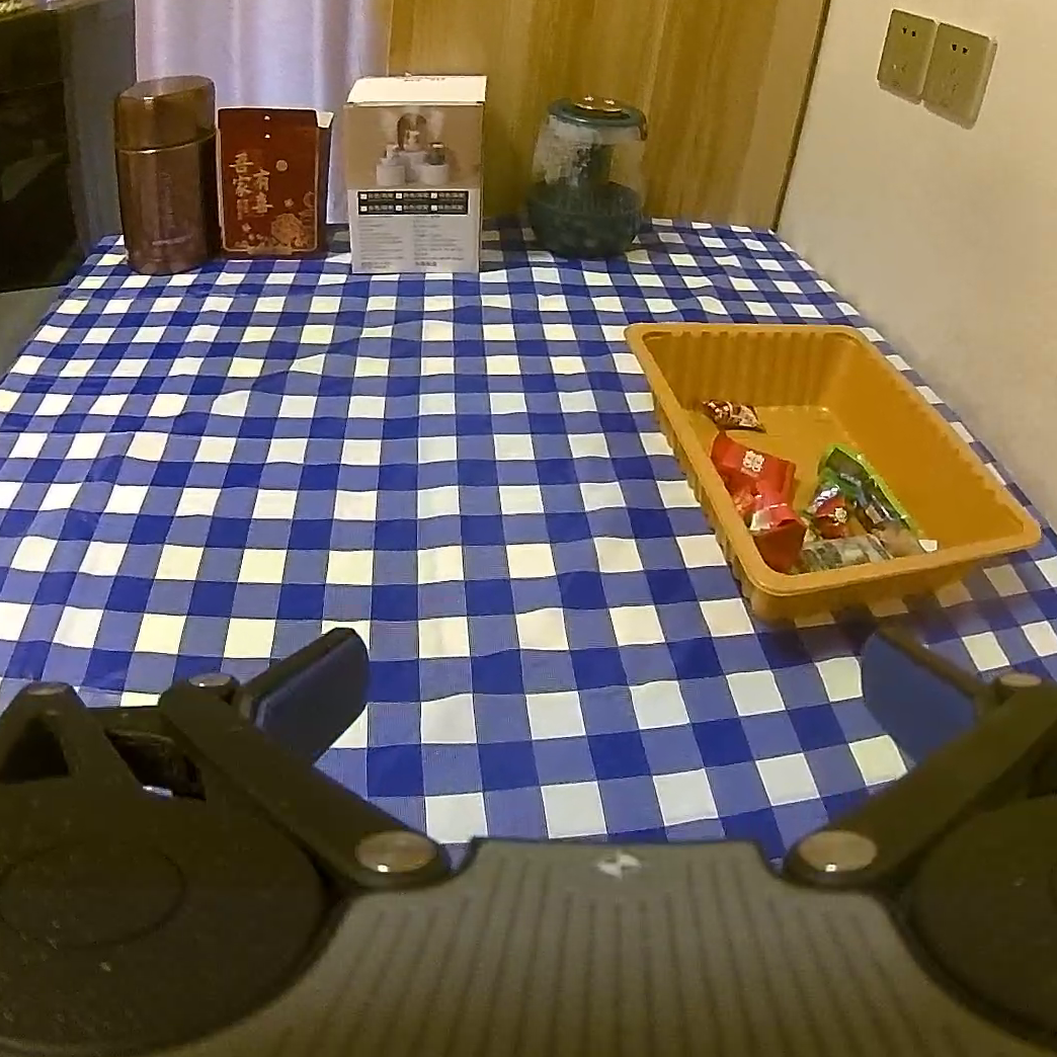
Question: Based on the image, is the jar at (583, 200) more than 76 mm across?
A) Yes B) No
Answer: A

Question: Going by the photo, to move the jar to where the tray at (819, 389) is, would you go right or left?
A) right B) left
Answer: A

Question: The jar doesn't move. Which direction in the frame, up or down, does the tray at (819, 389) have to travel to reach it?
A) down B) up
Answer: B

